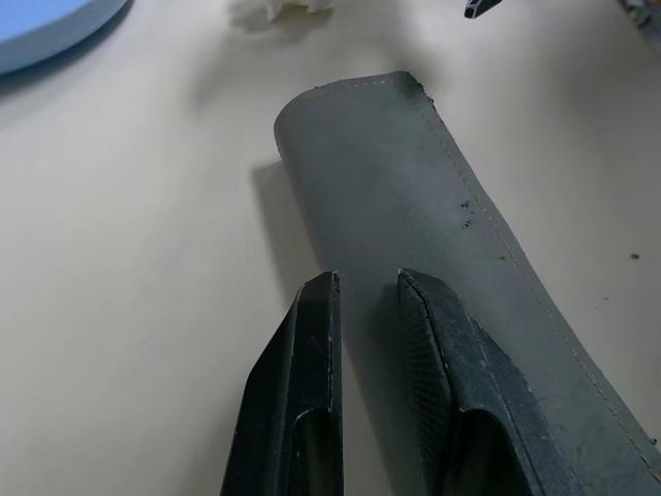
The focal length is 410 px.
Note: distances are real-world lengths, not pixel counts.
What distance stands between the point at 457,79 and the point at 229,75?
4.38 inches

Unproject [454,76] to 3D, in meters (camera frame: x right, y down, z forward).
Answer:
(0.058, -0.083, 0.192)

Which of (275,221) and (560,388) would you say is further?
(275,221)

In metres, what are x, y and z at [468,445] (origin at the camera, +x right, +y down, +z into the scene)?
(0.020, 0.029, 0.060)

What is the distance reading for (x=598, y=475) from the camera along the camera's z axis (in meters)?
0.077

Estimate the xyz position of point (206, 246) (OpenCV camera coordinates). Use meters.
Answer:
(-0.047, -0.001, 0.150)

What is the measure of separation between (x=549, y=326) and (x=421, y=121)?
7.6cm

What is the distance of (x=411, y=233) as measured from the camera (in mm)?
112

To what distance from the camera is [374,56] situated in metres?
0.203

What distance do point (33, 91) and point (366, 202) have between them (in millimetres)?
195

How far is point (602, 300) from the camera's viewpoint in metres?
0.130

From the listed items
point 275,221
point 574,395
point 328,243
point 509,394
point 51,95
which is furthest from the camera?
point 51,95

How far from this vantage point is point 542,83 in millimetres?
189

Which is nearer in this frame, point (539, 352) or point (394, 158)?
point (539, 352)

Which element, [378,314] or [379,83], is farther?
[379,83]

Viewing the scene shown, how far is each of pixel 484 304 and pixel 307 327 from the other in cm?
5.1

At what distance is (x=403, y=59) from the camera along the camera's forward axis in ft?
0.660

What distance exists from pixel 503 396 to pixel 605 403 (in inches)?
1.89

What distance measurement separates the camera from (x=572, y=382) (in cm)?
9.1

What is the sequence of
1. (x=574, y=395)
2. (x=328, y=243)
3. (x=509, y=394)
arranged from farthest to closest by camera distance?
(x=328, y=243), (x=574, y=395), (x=509, y=394)

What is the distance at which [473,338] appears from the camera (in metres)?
0.069

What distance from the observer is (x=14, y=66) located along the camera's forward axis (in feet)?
0.631

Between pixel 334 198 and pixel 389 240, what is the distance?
0.073 ft
